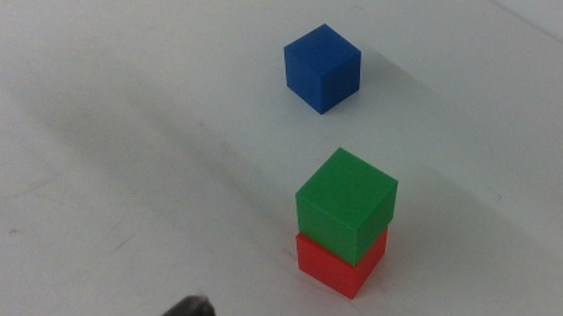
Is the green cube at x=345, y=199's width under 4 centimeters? no
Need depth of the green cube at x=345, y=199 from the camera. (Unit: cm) 40.9 centimeters
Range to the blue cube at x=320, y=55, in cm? 55.1 centimeters
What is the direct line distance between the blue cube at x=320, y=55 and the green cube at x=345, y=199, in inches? 7.4 inches
